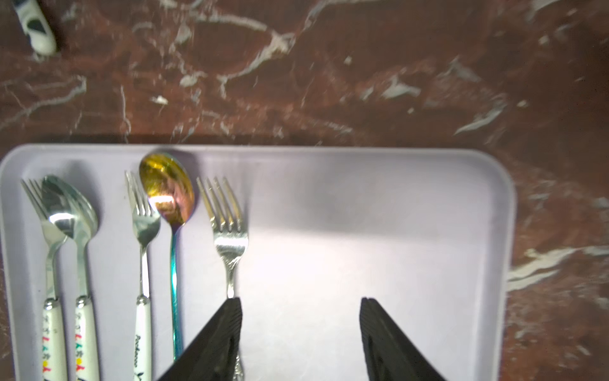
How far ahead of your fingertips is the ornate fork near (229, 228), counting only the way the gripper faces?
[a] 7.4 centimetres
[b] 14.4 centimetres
a
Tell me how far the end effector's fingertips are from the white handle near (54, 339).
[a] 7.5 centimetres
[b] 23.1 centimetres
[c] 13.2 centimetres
b
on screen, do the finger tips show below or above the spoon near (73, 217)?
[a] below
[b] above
a
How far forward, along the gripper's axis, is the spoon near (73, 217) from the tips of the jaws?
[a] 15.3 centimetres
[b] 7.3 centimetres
b
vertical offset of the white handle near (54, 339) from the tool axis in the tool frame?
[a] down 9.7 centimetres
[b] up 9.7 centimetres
a
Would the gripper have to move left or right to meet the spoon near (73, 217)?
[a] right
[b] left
b
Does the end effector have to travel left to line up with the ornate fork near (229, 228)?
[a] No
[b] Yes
b
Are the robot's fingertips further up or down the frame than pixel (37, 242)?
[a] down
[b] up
a
